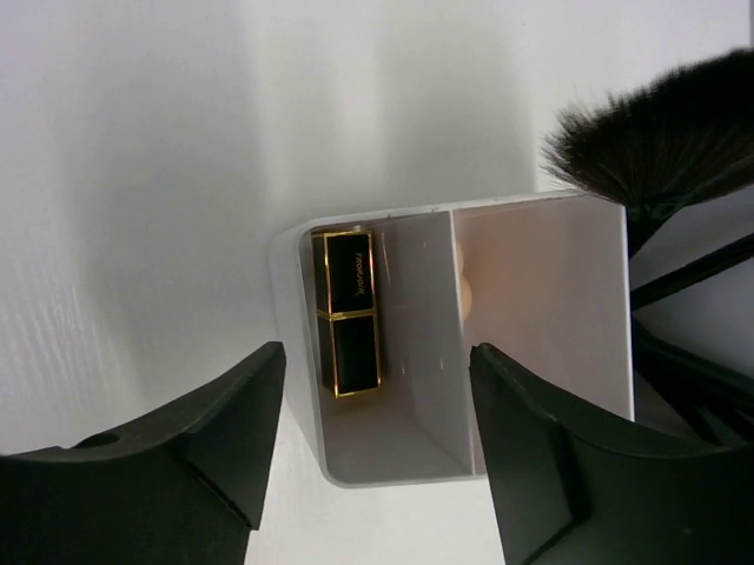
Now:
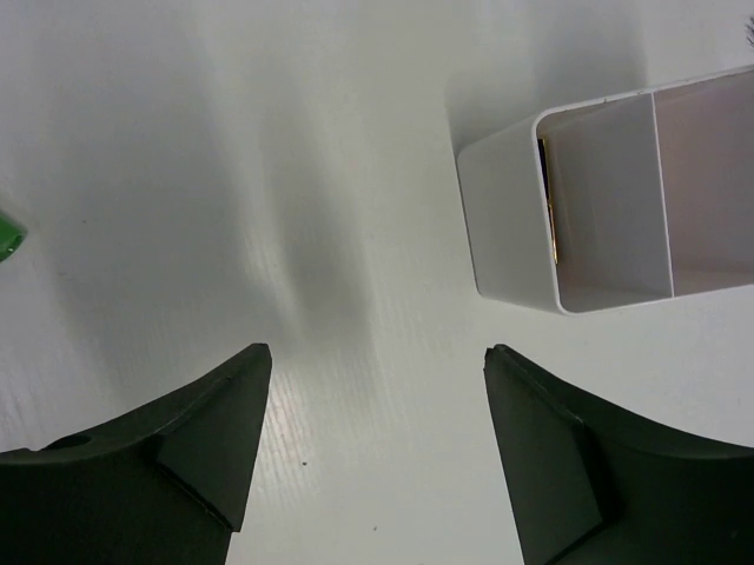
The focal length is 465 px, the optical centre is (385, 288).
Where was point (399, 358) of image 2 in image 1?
hidden
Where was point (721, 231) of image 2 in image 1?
[562, 376]
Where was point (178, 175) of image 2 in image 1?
out of view
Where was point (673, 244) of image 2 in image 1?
hidden
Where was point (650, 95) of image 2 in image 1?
[448, 213]
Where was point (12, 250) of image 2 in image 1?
out of view
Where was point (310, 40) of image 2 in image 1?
[60, 93]
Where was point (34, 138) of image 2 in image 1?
out of view
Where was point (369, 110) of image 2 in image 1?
[144, 183]
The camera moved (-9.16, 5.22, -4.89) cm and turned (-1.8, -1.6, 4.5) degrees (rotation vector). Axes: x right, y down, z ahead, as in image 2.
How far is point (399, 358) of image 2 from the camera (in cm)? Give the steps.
In image 1: hidden, so can't triangulate
Depth ≈ 26.2 cm
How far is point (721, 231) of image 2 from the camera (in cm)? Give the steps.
In image 1: (562, 376)
Lens distortion: small
Corrected for the turn = (562, 376) rotated by (1.8, 1.6, -4.5) degrees = (582, 347)
Disparity in x = 582 - 721 = -139 px
Pixels from centre = 582 - 385 = 197 px
Depth = (focal length × move right - pixels from centre × move ahead) / disparity = (465 × (-9.16) - 197 × (-4.89)) / (-139) = (-4259.4 - (-963.33)) / (-139) = -3296.07 / (-139) = 23.7 cm
